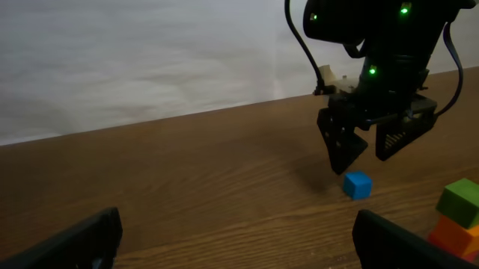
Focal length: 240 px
<question>Should the hand be moved left or right to match up with the small blue cube at column 356, row 185?</question>
<answer>Right, I think.</answer>
<question>How far ahead, along the approach direction, is the small blue cube at column 356, row 185 from the gripper fingers, in cm?</question>
<answer>20.0 centimeters or so.</answer>
<question>Compute the distance along the gripper's forward axis from the finger tips to the green cube at column 462, row 202. Give it in cm.</question>
<answer>Around 10.4 centimeters to go.</answer>
<question>For the next grasp on the green cube at column 462, row 202, shift left or shift right?</question>
<answer>Right, no doubt.</answer>
